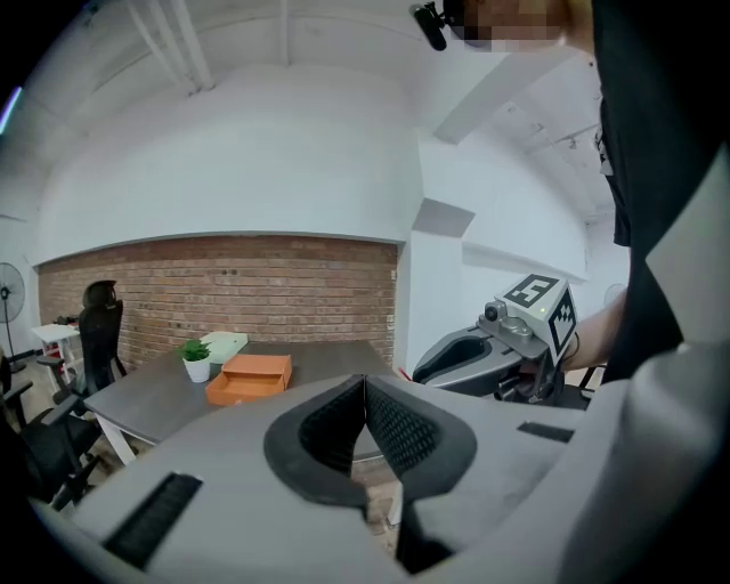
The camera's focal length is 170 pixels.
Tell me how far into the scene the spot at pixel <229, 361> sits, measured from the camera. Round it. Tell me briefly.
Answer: Depth: 56 cm.
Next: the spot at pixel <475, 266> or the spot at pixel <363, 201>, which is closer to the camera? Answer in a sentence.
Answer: The spot at pixel <363, 201> is nearer the lens.
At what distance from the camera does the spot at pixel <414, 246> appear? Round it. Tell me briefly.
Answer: Looks like 103 cm.
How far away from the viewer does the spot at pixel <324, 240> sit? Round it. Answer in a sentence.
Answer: I'd estimate 108 cm.
